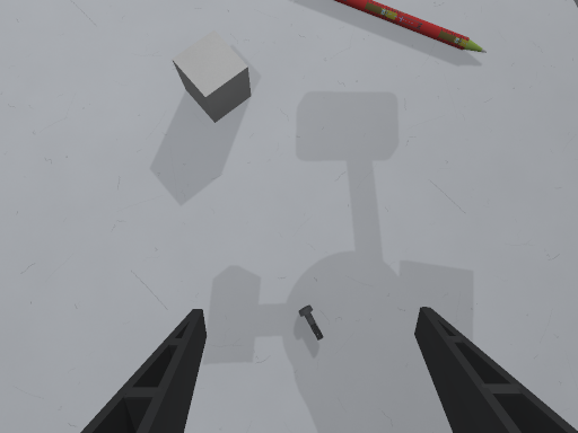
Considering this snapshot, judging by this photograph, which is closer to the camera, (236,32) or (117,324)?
(117,324)

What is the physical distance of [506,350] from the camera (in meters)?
0.179

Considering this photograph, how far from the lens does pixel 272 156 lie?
0.192 metres

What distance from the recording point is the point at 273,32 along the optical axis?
20.7cm

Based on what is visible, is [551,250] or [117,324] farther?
[551,250]

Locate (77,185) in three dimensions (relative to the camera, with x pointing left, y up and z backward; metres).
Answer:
(0.122, 0.018, -0.182)

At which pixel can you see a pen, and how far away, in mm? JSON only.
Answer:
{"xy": [413, 24], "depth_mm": 207}

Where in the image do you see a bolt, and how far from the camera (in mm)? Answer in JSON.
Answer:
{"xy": [311, 320], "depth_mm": 170}

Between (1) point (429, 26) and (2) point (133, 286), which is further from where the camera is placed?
(1) point (429, 26)

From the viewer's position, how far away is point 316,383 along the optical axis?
17.0cm

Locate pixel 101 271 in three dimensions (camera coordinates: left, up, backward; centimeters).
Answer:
(10.4, -3.0, -17.4)

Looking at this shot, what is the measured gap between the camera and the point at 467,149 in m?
0.200

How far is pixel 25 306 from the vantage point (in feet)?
0.554

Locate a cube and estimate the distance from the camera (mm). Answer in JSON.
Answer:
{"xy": [213, 76], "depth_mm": 168}

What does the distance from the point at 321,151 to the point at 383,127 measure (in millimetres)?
43

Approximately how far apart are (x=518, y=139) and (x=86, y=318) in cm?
27.9

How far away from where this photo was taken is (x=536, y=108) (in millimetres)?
208

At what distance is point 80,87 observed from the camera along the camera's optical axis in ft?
0.633

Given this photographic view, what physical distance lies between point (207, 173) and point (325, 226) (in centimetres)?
7.7

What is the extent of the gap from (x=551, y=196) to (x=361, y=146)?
0.403ft
